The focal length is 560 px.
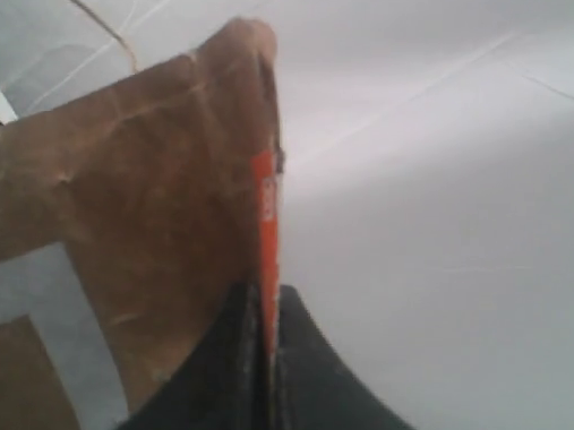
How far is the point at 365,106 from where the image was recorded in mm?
552

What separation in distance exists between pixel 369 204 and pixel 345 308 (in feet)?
0.406

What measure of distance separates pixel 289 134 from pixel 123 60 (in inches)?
8.21

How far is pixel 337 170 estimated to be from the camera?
22.66 inches

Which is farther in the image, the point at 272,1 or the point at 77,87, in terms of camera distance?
the point at 77,87

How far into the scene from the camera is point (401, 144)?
55.2 cm

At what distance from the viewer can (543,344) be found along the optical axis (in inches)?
22.87

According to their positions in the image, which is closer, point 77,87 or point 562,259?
point 562,259

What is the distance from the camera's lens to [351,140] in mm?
564

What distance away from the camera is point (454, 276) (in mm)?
581

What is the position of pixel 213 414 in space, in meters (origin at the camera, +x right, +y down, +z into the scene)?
(-0.009, 0.025, 0.073)

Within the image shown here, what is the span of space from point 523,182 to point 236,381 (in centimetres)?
50.8

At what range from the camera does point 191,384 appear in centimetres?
8.1

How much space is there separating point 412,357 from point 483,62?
0.314m

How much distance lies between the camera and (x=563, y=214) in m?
0.533

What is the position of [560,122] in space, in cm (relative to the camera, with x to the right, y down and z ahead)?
(24.3, -8.3, 51.1)

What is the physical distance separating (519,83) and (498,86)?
17 mm

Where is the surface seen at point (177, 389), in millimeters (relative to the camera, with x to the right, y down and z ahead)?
(-15, 24, 80)

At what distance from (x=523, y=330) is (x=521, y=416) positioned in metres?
0.098

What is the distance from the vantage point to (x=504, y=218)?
54.9 cm
